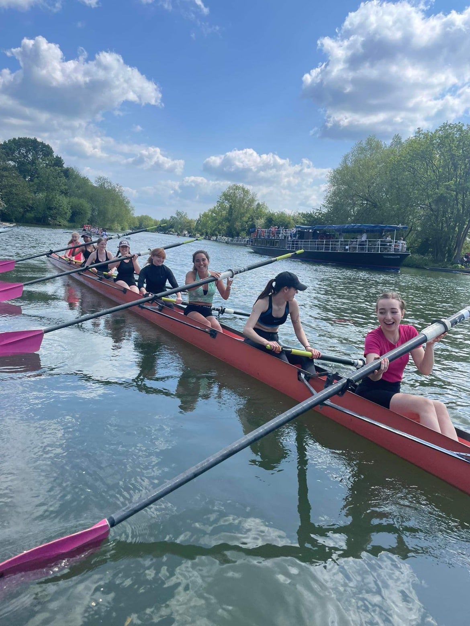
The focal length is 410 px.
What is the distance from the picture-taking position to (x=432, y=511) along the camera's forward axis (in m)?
3.81

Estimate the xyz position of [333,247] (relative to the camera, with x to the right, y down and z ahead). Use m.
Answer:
(10.35, -6.89, 42.69)

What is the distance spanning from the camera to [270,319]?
6215mm

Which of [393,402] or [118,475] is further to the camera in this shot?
[393,402]

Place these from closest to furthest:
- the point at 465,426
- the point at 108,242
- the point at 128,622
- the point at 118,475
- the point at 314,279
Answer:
the point at 128,622, the point at 118,475, the point at 465,426, the point at 314,279, the point at 108,242

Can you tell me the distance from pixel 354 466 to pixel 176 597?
247 cm

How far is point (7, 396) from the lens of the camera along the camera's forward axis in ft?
17.9

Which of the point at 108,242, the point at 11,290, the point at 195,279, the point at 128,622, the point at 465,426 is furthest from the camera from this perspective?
the point at 108,242

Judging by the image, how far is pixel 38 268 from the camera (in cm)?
1930

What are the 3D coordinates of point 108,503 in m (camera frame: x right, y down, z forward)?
(-1.09, 1.64, 3.51)

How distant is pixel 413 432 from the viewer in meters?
4.29

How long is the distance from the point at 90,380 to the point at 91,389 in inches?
15.6

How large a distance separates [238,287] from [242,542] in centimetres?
1762

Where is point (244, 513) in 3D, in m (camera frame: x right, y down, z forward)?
(0.08, 1.76, 3.56)

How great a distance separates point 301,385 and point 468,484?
7.63 ft

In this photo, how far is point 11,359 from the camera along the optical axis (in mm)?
6949

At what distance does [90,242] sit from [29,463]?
14.5 metres

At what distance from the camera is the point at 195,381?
6684 millimetres

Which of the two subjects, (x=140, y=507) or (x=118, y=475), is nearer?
(x=140, y=507)

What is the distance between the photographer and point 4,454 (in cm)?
406

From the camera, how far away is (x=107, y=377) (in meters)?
6.48

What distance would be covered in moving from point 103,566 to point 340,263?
40322 mm

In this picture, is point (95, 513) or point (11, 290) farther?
point (11, 290)
